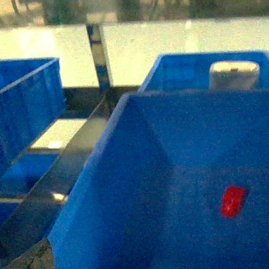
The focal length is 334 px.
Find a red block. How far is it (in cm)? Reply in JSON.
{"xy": [233, 201], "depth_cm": 58.1}
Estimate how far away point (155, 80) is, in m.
0.885
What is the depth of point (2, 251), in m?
0.495
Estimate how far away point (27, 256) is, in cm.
8.7
